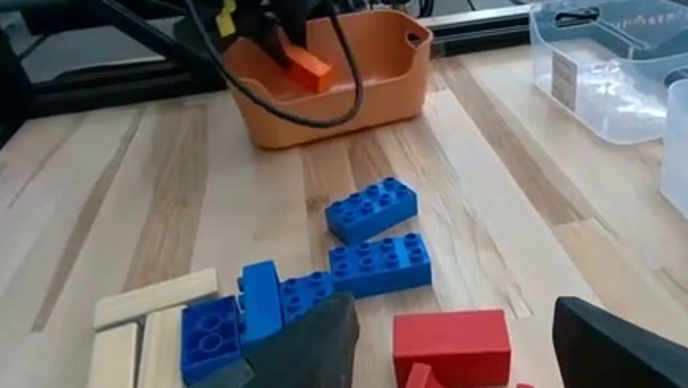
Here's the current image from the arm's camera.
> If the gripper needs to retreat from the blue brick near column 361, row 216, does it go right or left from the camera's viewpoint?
right
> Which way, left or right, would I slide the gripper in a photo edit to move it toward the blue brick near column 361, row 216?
left
